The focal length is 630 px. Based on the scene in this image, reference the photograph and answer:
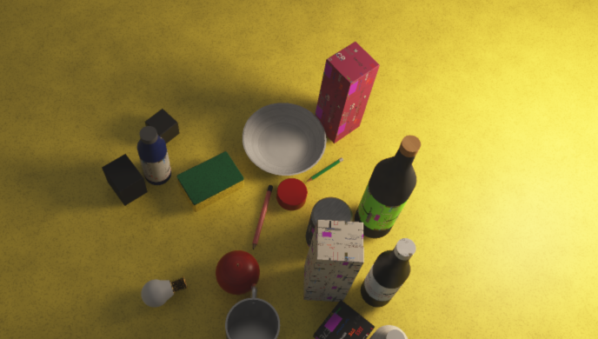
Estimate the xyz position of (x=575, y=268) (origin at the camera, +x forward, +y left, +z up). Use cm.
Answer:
(122.2, -53.7, -19.1)

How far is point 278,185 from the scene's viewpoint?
4.003ft

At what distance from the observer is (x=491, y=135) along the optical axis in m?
1.348

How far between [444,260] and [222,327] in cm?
43.6

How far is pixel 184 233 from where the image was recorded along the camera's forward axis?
1185 millimetres

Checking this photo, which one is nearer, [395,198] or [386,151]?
[395,198]

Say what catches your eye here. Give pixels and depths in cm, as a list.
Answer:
- sponge [210, 181]: 119.7 cm
- pen [262, 216]: 120.5 cm
- box [124, 179]: 115.6 cm

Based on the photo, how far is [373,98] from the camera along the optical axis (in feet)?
4.479

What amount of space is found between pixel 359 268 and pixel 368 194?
0.549 feet

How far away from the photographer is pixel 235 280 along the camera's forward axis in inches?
42.65

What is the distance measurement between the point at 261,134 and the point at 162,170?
0.731 feet

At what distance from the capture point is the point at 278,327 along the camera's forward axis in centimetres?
101.4

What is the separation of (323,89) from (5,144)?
2.071 ft

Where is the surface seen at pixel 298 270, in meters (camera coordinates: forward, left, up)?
(1.170, 0.001, -0.188)

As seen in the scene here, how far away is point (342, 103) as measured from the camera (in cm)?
117.7

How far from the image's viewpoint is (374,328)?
43.53 inches
